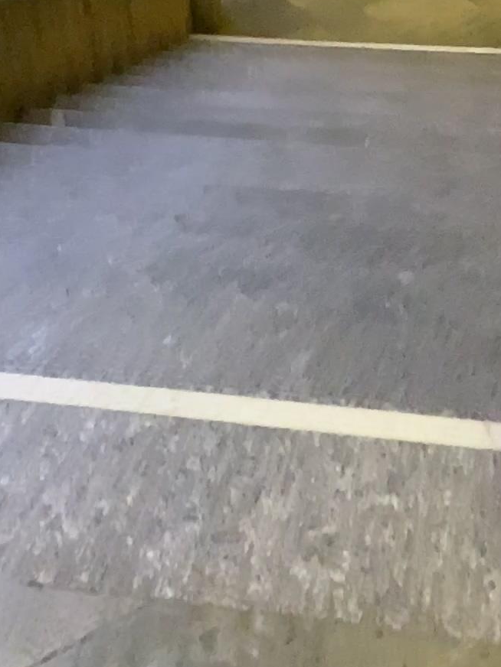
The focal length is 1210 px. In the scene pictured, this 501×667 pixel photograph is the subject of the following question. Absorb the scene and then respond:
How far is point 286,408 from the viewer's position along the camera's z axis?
1.74m

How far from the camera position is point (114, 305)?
87.8 inches

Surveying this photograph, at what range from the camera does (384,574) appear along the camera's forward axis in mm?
1506

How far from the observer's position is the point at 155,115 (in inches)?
163

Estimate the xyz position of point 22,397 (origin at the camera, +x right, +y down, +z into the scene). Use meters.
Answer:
(-0.32, 0.09, 1.72)

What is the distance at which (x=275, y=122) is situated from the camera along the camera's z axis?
4.08 m

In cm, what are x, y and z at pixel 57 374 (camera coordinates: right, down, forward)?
(-31, 6, 193)

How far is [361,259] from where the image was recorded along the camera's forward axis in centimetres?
250

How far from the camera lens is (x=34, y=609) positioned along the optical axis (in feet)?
4.86

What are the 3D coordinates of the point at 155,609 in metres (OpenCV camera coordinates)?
(-0.12, 0.33, 1.48)

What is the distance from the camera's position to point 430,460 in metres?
1.65

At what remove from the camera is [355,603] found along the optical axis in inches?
58.2
